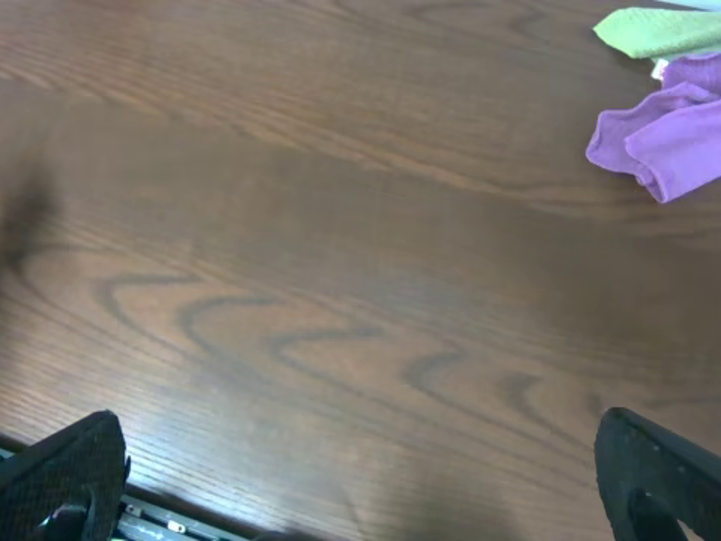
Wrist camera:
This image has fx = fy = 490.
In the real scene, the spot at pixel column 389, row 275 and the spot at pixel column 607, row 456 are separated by forty-two centimetres, point to point.
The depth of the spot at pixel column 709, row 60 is fifty-four centimetres.
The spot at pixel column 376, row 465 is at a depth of forty-four centimetres.
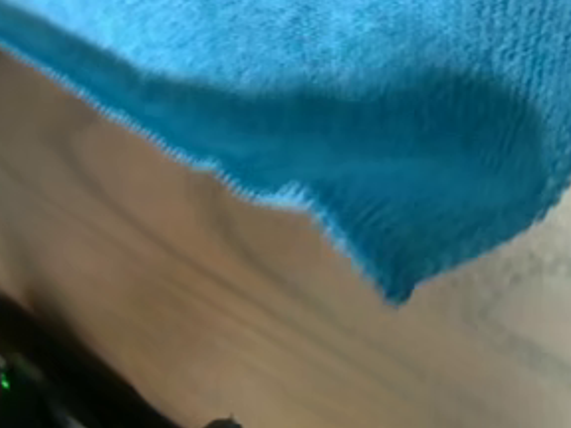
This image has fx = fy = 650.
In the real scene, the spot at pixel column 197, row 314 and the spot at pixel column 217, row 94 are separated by twelve centimetres, point to point.
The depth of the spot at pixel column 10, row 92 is twenty-nine centimetres.
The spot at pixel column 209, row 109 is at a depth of seventeen centimetres.
